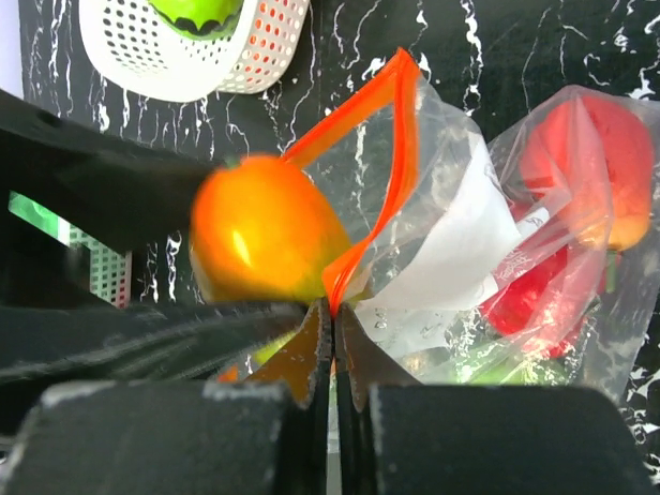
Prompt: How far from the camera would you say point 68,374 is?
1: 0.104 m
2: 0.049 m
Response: 1

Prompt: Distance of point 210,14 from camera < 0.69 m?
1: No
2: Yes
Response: 2

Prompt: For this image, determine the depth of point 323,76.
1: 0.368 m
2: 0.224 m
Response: 1

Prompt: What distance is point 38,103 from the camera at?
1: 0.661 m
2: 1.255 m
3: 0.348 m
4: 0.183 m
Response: 1

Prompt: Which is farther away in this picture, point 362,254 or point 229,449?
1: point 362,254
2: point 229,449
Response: 1

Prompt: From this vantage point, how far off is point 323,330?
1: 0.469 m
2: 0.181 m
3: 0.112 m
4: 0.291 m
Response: 3

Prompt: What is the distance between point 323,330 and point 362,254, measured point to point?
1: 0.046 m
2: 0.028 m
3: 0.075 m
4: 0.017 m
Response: 2

